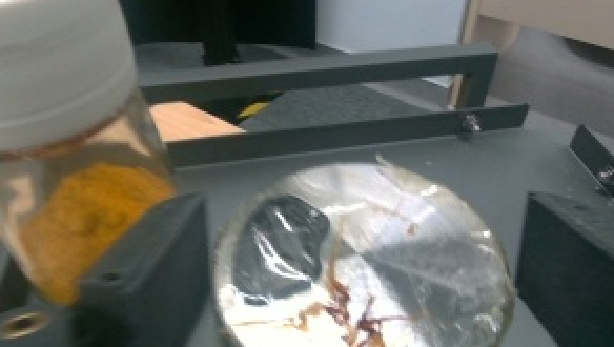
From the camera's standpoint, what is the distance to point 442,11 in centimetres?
159.3

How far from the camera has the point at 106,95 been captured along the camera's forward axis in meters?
0.122

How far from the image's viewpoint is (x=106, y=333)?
2.66 inches

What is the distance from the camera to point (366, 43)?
1853mm

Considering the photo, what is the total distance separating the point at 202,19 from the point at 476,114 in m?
1.244

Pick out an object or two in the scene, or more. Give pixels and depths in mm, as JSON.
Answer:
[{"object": "foil-sealed jar", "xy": [362, 284], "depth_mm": 71}]

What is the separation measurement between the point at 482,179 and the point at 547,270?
0.576 ft

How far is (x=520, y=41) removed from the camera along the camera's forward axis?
2.023 m

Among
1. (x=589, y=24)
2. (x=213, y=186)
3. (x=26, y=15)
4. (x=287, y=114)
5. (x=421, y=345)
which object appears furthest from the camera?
(x=287, y=114)

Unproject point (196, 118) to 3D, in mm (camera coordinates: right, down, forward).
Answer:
(-125, -62, 529)

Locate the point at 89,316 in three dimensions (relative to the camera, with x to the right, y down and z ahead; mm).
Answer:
(-32, 21, 67)

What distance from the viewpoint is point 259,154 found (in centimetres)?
27.6

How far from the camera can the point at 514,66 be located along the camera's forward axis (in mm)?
1868

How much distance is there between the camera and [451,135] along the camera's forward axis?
28.4 centimetres

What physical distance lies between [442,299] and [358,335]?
1.4 centimetres

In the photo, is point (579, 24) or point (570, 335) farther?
point (579, 24)

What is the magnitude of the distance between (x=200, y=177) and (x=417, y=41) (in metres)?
1.606

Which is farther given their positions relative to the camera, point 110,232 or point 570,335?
point 110,232
